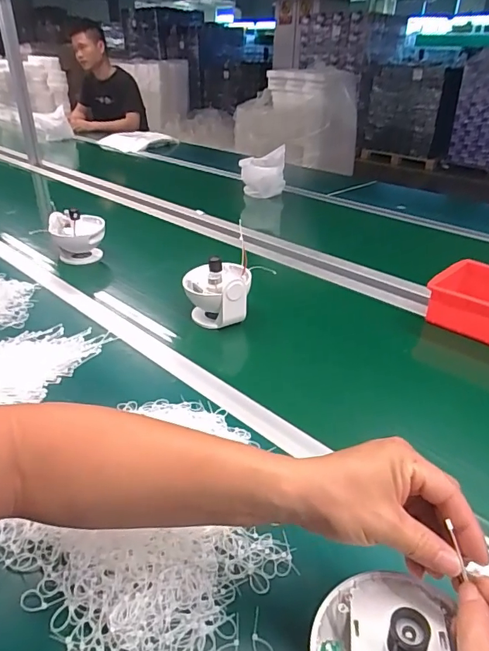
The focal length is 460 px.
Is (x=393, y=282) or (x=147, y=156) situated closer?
(x=393, y=282)

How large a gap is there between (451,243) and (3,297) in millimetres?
1292

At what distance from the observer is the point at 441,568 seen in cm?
30.5

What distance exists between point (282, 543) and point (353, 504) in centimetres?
17.0

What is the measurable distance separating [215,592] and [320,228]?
54.96 inches

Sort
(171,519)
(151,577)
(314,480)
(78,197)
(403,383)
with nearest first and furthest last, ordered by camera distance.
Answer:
(314,480) → (171,519) → (151,577) → (403,383) → (78,197)

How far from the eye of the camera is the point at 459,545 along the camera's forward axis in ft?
1.000

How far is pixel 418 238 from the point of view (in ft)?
4.999

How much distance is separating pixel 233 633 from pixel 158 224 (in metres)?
1.179

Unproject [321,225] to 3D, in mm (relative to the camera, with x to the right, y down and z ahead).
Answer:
(274, -357, 1625)

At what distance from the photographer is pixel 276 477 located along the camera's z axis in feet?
1.050

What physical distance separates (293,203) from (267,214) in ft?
0.338

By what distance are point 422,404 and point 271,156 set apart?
1.024 meters

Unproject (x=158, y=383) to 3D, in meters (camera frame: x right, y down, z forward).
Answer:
(-0.126, 0.085, 0.665)

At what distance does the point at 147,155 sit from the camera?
223.6cm

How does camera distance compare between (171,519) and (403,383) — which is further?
(403,383)

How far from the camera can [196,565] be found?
0.405 metres

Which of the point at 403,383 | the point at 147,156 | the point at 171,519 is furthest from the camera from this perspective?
the point at 147,156

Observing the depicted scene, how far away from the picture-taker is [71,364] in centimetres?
68.3

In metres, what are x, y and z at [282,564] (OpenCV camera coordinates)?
(0.035, 0.223, 0.426)

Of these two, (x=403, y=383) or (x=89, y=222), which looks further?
(x=89, y=222)

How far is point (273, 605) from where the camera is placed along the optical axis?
39.7 cm

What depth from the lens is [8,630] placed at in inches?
14.94
